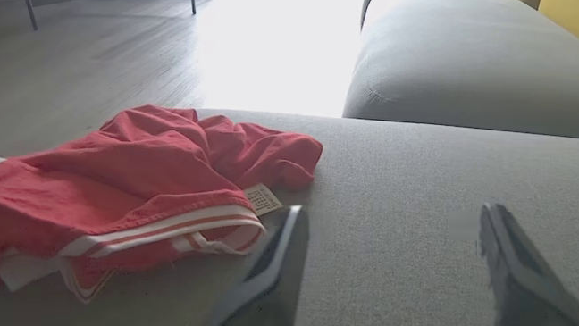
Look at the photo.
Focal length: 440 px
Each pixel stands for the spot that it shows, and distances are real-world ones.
Measured point to point, the spot at (449, 45) and the spot at (453, 182) are 21 inches apart.
The spot at (97, 24) is at a depth of 88 inches.
The camera sees the spot at (453, 182) at a depth of 14 inches.
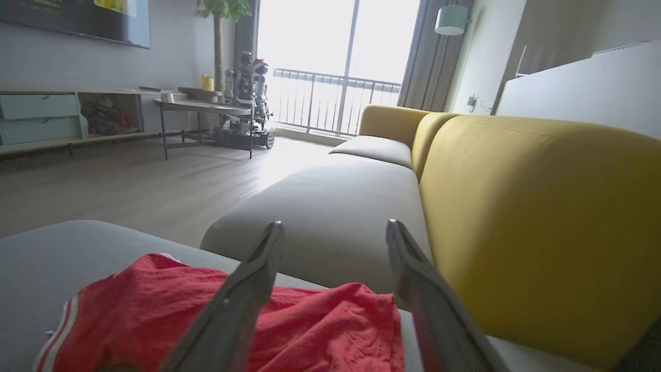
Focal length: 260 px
Measured point to point, the garment near (155, 310) and the yellow backrest near (541, 217) are 21 inches apart.
The yellow backrest near (541, 217) is at a depth of 15 inches.
The camera sees the spot at (147, 102) at a depth of 87 inches.
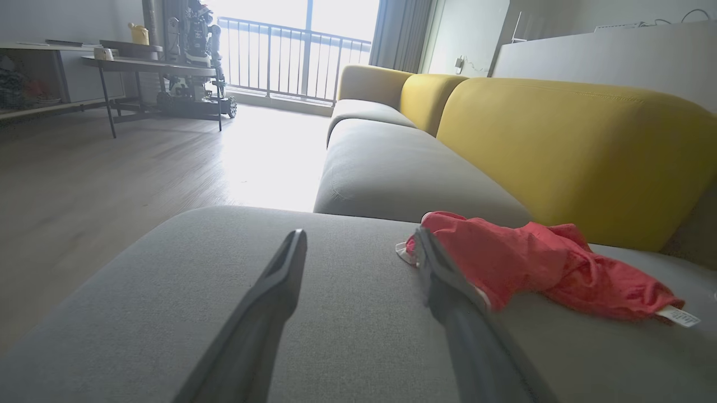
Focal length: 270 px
Measured point to point, the spot at (211, 242) and the garment near (532, 263) are 16 inches apart.
The garment near (532, 263) is at a depth of 12 inches.
The camera sees the side table near (145, 68) at a depth of 68 inches.
